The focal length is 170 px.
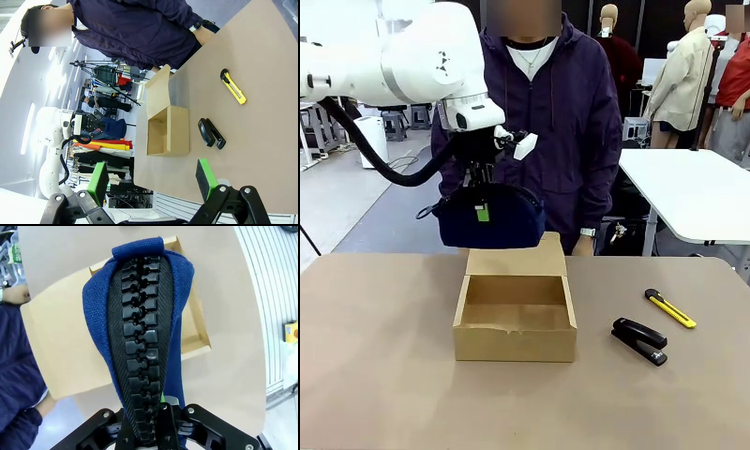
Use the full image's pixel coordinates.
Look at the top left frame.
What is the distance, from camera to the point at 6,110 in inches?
82.07

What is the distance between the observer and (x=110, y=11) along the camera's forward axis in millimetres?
578

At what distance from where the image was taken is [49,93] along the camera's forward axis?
439.1 centimetres

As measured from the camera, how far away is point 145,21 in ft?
2.08

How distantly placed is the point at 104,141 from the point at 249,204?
219.4 cm

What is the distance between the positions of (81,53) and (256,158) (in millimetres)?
5783

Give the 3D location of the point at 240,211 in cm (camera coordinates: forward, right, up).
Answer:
(8.4, 5.7, -6.1)

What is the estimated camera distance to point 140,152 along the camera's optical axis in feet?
3.77

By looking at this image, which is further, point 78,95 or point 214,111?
point 78,95

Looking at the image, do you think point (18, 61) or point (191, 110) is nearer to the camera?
point (191, 110)

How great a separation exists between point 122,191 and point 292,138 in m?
2.34

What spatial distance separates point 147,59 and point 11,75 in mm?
2654

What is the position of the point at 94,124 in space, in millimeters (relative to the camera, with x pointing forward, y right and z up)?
(664, -222, -35)

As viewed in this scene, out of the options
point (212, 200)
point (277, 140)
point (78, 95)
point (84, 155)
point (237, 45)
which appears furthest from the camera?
point (78, 95)

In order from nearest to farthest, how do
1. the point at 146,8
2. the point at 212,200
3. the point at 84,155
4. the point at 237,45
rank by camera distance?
the point at 212,200 → the point at 237,45 → the point at 146,8 → the point at 84,155

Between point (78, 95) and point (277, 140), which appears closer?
point (277, 140)

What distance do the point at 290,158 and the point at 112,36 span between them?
2.541 ft

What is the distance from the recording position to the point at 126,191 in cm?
229.3

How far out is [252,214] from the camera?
0.225 feet

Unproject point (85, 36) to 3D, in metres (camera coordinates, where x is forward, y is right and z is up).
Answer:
(0.707, -0.304, 0.372)

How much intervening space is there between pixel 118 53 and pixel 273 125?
0.76 m

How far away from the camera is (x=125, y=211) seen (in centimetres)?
201.7

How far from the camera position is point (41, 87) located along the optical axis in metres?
3.64
